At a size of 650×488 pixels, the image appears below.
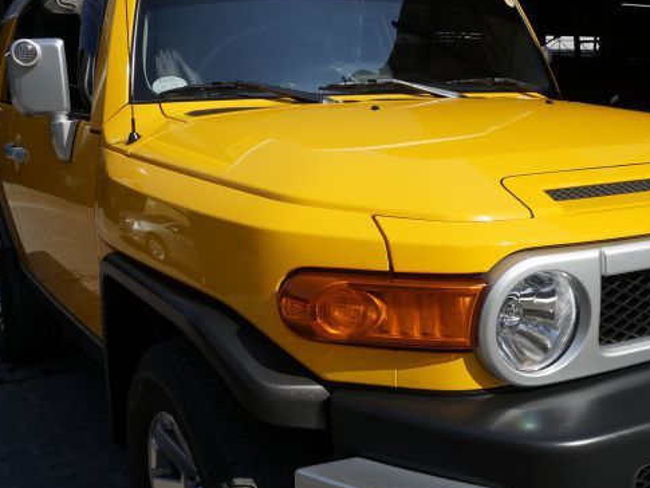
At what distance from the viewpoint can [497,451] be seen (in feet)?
5.10

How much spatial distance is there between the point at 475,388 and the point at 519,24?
2.32 m

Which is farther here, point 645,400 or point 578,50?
point 578,50

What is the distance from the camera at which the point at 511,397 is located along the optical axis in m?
1.68

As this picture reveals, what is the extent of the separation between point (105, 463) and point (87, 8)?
1.78 meters

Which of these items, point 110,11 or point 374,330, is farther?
point 110,11

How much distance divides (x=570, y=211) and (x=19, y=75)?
1855 millimetres

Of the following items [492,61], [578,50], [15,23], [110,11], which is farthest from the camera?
[578,50]

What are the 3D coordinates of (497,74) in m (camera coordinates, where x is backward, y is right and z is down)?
(-3.37, 0.69, -0.67)

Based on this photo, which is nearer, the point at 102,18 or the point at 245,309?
the point at 245,309

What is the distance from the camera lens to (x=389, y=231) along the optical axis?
1.70 meters

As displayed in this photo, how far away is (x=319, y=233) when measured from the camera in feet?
5.72

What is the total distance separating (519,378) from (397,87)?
151 cm

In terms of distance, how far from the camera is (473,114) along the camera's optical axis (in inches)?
101

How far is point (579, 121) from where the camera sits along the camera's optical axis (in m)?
2.51

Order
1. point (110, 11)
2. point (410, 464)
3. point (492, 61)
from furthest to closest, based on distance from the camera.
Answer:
point (492, 61) > point (110, 11) > point (410, 464)

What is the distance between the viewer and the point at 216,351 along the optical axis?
1.84 metres

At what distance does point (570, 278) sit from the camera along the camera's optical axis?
5.58ft

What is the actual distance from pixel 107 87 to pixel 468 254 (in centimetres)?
154

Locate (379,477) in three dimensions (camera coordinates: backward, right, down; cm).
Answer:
(-159, 10, 45)

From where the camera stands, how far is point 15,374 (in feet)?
15.3

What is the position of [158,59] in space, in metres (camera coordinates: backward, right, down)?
(-2.77, -0.52, -0.58)

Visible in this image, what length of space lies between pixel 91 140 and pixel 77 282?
69cm
